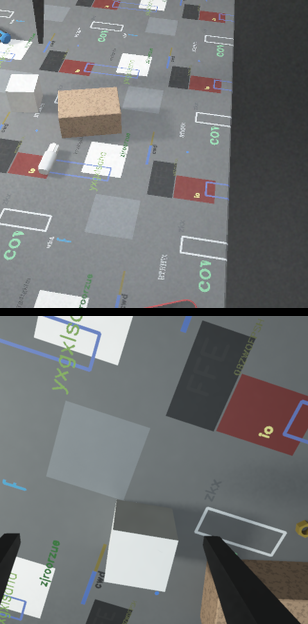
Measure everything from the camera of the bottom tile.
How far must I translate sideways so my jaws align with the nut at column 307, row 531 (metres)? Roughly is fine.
right: 0.13
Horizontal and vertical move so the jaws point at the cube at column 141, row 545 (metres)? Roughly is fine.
right: 0.02 and down: 0.03
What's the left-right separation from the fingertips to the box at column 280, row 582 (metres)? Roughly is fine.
right: 0.11
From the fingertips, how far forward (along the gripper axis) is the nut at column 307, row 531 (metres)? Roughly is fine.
0.07
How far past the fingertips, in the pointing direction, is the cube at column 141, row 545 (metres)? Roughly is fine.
0.04
